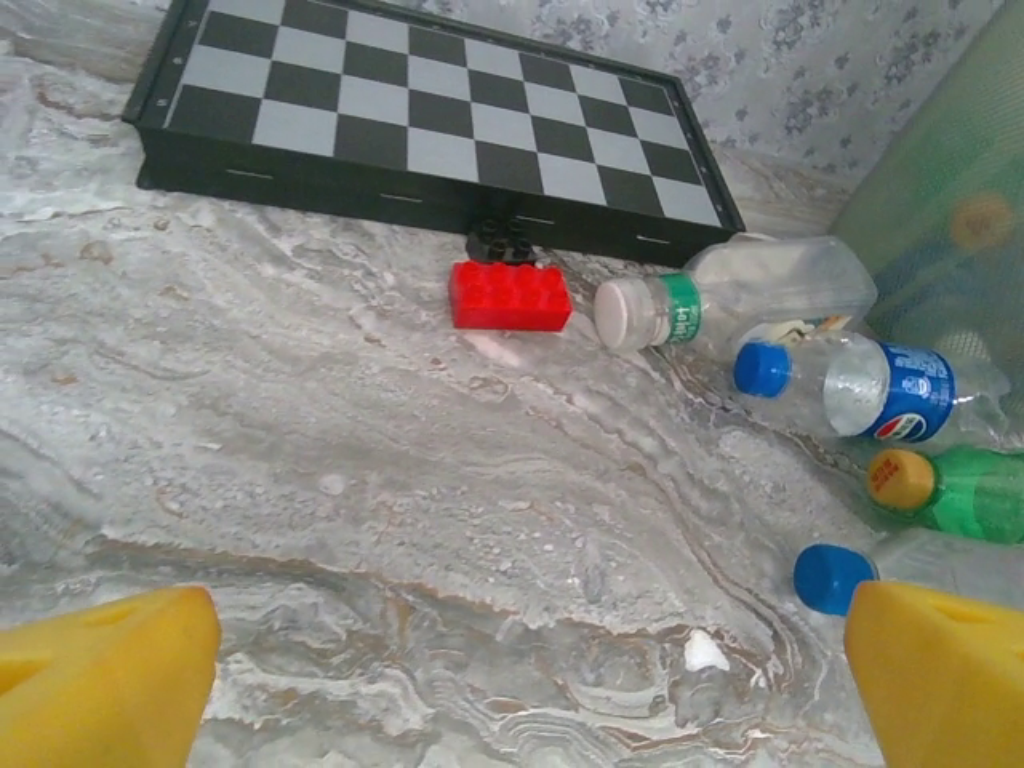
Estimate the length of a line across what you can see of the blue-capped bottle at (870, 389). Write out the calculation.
Real size ≈ 5.3 cm
Edge pixels: (864, 436), (878, 342)
Apparent size = √((878 − 864)² + (436 − 342)²) = 95 px
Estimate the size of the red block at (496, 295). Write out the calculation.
Real size ≈ 6.6 cm
Edge pixels: (449, 294), (568, 298)
Apparent size = √((568 − 449)² + (298 − 294)²) = 119 px
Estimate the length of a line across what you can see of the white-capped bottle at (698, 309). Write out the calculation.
Real size ≈ 16.4 cm
Edge pixels: (599, 337), (859, 264)
Apparent size = √((859 − 599)² + (337 − 264)²) = 270 px
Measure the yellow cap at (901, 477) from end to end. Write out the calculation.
Real size ≈ 3.2 cm
Edge pixels: (901, 450), (901, 511)
Apparent size = 511 − 450 = 61 px
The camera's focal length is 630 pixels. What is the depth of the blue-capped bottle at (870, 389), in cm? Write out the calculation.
Depth = focal length × real size / apparent size = 630 × 5.3 / 95 = 35.1 cm
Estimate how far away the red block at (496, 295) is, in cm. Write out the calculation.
Depth = focal length × real size / apparent size = 630 × 6.6 / 119 = 34.9 cm
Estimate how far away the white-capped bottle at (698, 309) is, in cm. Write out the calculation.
Depth = focal length × real size / apparent size = 630 × 16.4 / 270 = 38.3 cm
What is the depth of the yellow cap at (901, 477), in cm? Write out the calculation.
Depth = focal length × real size / apparent size = 630 × 3.2 / 61 = 33.0 cm
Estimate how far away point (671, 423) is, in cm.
34.7
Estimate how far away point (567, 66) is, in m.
0.46
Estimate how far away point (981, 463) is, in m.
0.32
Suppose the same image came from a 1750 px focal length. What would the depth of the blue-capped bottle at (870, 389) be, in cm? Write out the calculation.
Depth = focal length × real size / apparent size = 1750 × 5.3 / 95 = 97.6 cm
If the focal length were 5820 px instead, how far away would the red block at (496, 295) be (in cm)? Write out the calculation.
Depth = focal length × real size / apparent size = 5820 × 6.6 / 119 = 322.8 cm
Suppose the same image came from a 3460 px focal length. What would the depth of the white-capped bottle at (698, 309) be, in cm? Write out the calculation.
Depth = focal length × real size / apparent size = 3460 × 16.4 / 270 = 210.2 cm
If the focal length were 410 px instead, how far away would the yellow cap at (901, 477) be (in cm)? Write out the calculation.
Depth = focal length × real size / apparent size = 410 × 3.2 / 61 = 21.5 cm
